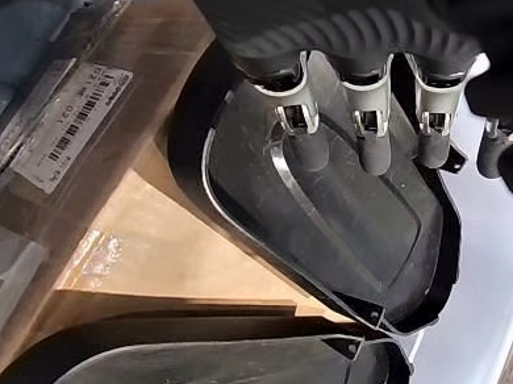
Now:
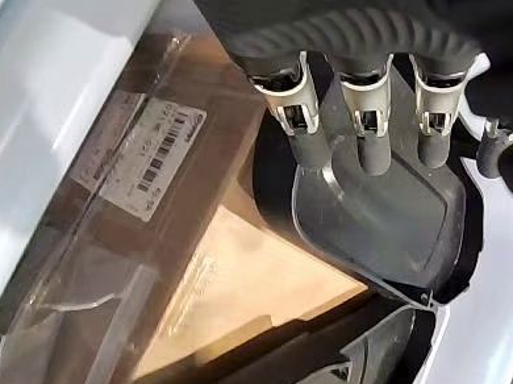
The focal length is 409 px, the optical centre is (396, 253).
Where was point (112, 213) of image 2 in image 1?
[18, 186]
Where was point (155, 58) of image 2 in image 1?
[94, 24]
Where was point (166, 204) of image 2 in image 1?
[72, 173]
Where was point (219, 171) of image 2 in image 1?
[133, 134]
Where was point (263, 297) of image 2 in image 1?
[185, 291]
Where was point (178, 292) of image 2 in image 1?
[67, 272]
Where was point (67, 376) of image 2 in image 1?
out of view
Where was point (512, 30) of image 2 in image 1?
on the gripper
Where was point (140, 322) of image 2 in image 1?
[17, 309]
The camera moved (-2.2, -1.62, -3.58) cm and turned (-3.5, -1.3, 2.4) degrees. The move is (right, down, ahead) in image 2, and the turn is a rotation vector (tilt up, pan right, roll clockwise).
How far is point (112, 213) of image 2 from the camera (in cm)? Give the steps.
In image 1: (18, 186)
Lens distortion: small
Corrected for the turn = (18, 186) rotated by (3.5, 1.3, -2.4) degrees = (28, 177)
Disparity in x = 28 - 112 = -84 px
Pixels from centre = 28 - 396 = -368 px
Depth = (focal length × move right - pixels from centre × move ahead) / disparity = (409 × (-2.2) - (-368) × (-3.58)) / (-84) = (-899.8 - 1317.44) / (-84) = -2217.24 / (-84) = 26.4 cm
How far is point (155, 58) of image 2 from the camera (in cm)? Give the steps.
In image 1: (94, 24)
Lens distortion: small
Corrected for the turn = (94, 24) rotated by (3.5, 1.3, -2.4) degrees = (88, 7)
Disparity in x = 88 - 155 = -67 px
Pixels from centre = 88 - 396 = -308 px
Depth = (focal length × move right - pixels from centre × move ahead) / disparity = (409 × (-2.2) - (-308) × (-3.58)) / (-67) = (-899.8 - 1102.64) / (-67) = -2002.44 / (-67) = 29.9 cm
